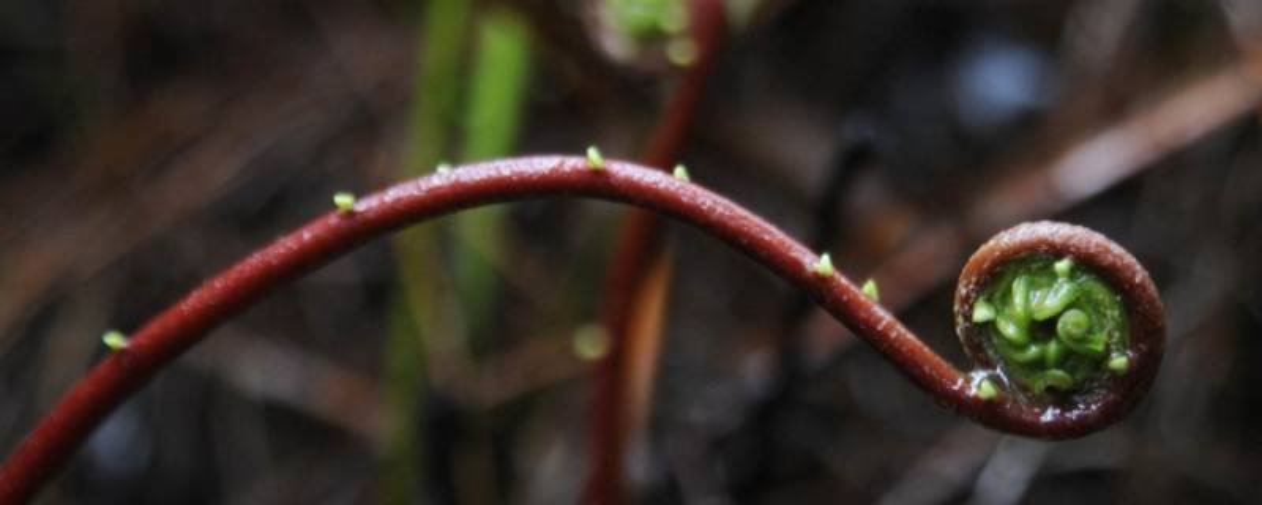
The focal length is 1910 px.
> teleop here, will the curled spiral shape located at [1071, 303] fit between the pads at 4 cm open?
yep
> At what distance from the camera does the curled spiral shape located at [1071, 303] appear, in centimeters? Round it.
approx. 14 cm
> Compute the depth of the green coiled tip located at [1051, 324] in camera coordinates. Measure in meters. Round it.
approx. 0.14 m
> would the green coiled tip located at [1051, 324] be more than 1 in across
nope
